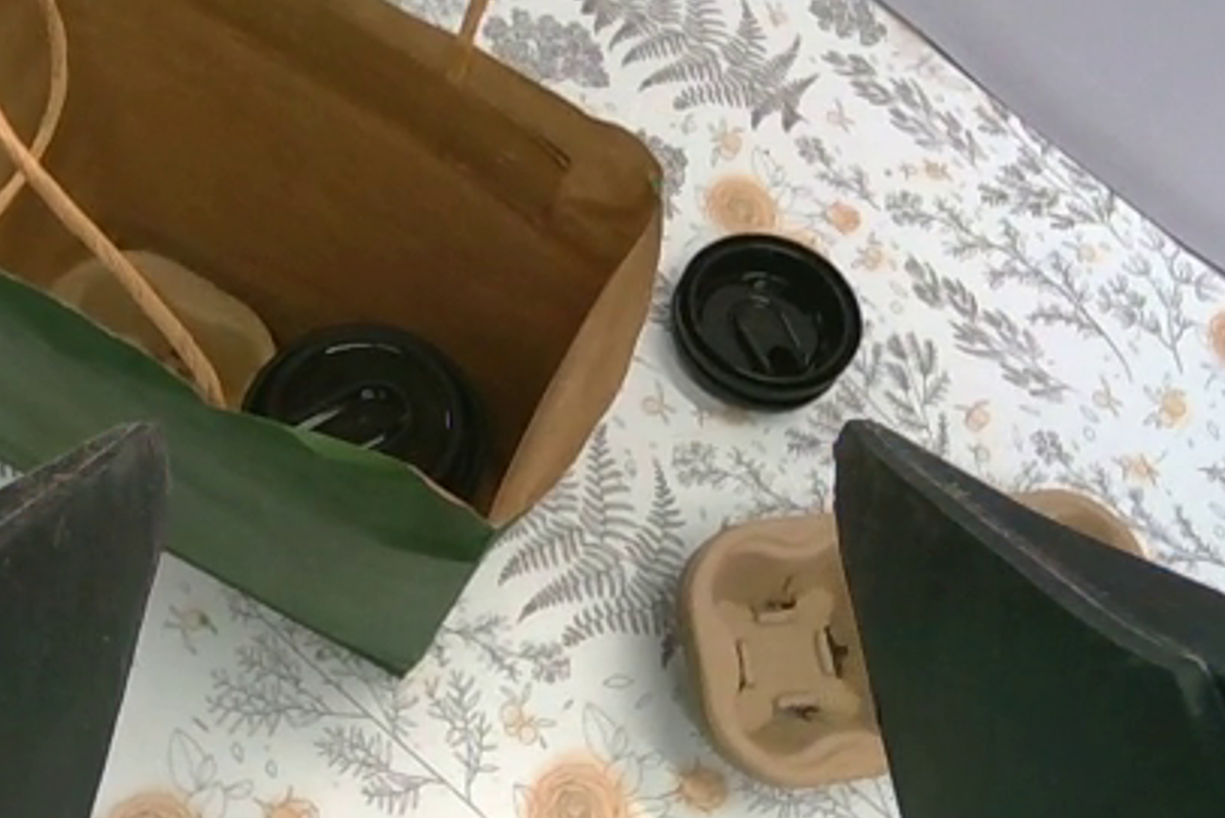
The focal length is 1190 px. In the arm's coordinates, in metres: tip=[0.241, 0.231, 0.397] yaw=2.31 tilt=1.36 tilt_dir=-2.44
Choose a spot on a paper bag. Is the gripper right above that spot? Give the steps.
Paper bag: at (182, 89)
Going straight down, the gripper lands at: (368, 775)
Offset right in the image ≈ -0.081 m
Offset up in the image ≈ 0.194 m
Image right, in the arm's axes = (cos(yaw), sin(yaw)) = (cos(2.31), sin(2.31)) = (-0.674, 0.739)
Image up, in the arm's axes = (-sin(yaw), cos(yaw)) = (-0.739, -0.674)
Move = offset right × image right + offset up × image up = -0.081 × (-0.674, 0.739) + 0.194 × (-0.739, -0.674) = (-0.089, -0.191) m
Goal = tip + move = (0.241, 0.231) + (-0.089, -0.191) = (0.152, 0.040) m
Distance to move = √((-0.089)² + (-0.191)²) = 0.211 m
Lined up (within 0.02 m)? 0.211 ≥ 0.02, so no
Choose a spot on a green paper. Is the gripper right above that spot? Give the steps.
Green paper: at (330, 532)
Going straight down, the gripper lands at: (368, 775)
Offset right in the image ≈ -0.021 m
Offset up in the image ≈ 0.037 m
Image right, in the arm's axes = (cos(yaw), sin(yaw)) = (cos(2.31), sin(2.31)) = (-0.674, 0.739)
Image up, in the arm's axes = (-sin(yaw), cos(yaw)) = (-0.739, -0.674)
Move = offset right × image right + offset up × image up = -0.021 × (-0.674, 0.739) + 0.037 × (-0.739, -0.674) = (-0.013, -0.040) m
Goal = tip + move = (0.241, 0.231) + (-0.013, -0.040) = (0.228, 0.191) m
Distance to move = √((-0.013)² + (-0.040)²) = 0.042 m
Lined up (within 0.02 m)? 0.042 ≥ 0.02, so no
